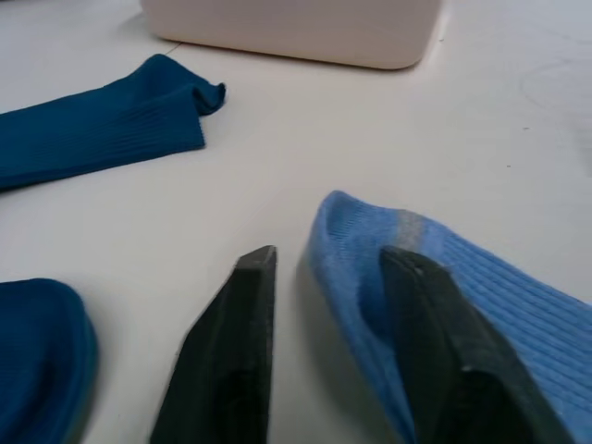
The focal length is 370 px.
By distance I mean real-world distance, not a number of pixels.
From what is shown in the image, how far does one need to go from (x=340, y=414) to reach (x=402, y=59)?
0.21m

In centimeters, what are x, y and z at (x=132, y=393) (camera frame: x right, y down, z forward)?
(-4.4, 4.7, 9.9)

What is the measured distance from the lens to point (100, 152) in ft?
0.57

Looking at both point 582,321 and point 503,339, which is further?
point 582,321

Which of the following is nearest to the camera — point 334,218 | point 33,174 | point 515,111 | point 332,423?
point 332,423

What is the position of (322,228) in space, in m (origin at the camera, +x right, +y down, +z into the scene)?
(0.009, 0.002, 0.112)

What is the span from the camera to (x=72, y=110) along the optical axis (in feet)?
0.67

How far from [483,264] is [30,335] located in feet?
0.46

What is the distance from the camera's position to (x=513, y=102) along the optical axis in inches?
8.01

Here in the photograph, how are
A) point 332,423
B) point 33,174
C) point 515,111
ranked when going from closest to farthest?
1. point 332,423
2. point 33,174
3. point 515,111

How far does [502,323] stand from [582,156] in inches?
4.38

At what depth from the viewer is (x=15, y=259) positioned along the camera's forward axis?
0.13 metres

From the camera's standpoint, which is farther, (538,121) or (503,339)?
(538,121)

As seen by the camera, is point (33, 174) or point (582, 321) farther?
point (33, 174)

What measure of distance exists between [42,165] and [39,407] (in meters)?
0.12

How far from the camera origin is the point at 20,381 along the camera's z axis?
0.310ft

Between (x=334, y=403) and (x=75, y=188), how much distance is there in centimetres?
14.5

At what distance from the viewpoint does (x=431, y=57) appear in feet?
0.82

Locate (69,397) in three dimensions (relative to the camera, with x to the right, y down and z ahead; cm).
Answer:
(-5.6, 4.4, 9.1)

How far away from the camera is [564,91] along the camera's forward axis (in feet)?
0.69

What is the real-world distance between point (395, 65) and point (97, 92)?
0.608ft

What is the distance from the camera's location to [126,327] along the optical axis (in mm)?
113

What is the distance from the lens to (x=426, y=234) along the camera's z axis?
0.12 metres
